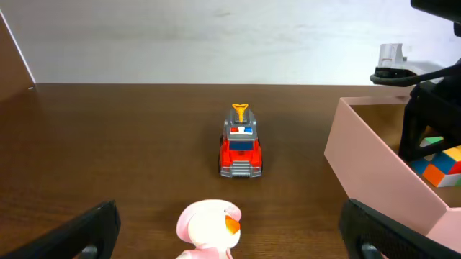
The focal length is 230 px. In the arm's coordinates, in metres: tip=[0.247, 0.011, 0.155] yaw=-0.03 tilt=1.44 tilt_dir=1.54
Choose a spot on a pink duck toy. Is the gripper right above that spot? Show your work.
Pink duck toy: at (209, 225)
Spot straight below the gripper: below the picture
Offset right in the picture ≈ -0.020 m
Offset up in the picture ≈ 0.078 m
Picture right, in the arm's axes = (cos(yaw), sin(yaw)) = (cos(-0.03), sin(-0.03)) = (1.000, -0.030)
Picture up, in the arm's axes = (-sin(yaw), cos(yaw)) = (0.030, 1.000)
Move = offset right * picture right + offset up * picture up = -0.020 * (1.000, -0.030) + 0.078 * (0.030, 1.000) = (-0.018, 0.079) m
New position = tip + move = (0.247, 0.011) + (-0.018, 0.079) = (0.229, 0.090) m
Length of the move = sqrt((-0.018)^2 + 0.079^2) = 0.081 m
Lined up (within 0.02 m)? 0.081 >= 0.02, so no
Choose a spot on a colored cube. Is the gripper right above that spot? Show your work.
Colored cube: at (442, 180)
Spot straight below the gripper: below the picture
Offset right in the picture ≈ 0.273 m
Offset up in the picture ≈ 0.153 m
Picture right, in the arm's axes = (cos(yaw), sin(yaw)) = (cos(-0.03), sin(-0.03)) = (1.000, -0.030)
Picture up, in the arm's axes = (-sin(yaw), cos(yaw)) = (0.030, 1.000)
Move = offset right * picture right + offset up * picture up = 0.273 * (1.000, -0.030) + 0.153 * (0.030, 1.000) = (0.278, 0.145) m
New position = tip + move = (0.247, 0.011) + (0.278, 0.145) = (0.525, 0.156) m
Length of the move = sqrt(0.278^2 + 0.145^2) = 0.314 m
Lined up (within 0.02 m)? 0.314 >= 0.02, so no
